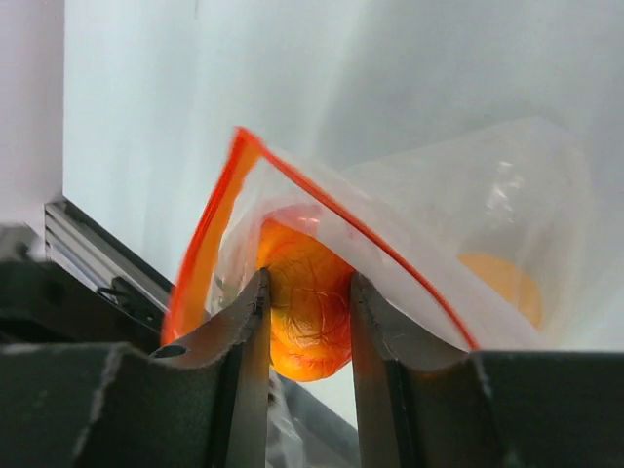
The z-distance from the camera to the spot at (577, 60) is 22 cm.
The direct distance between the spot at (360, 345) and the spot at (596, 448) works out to 9 cm.
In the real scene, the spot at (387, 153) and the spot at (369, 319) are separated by 22 cm, point to point.
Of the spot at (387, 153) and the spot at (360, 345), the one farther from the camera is the spot at (387, 153).
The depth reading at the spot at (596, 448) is 3 cm.
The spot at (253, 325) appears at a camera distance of 9 cm.
